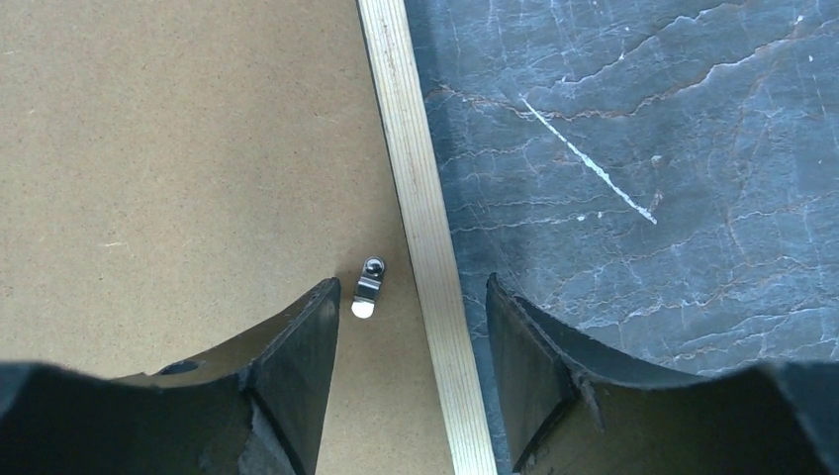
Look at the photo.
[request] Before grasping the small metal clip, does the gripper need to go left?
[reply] yep
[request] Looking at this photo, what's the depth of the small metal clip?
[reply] 15.7 cm
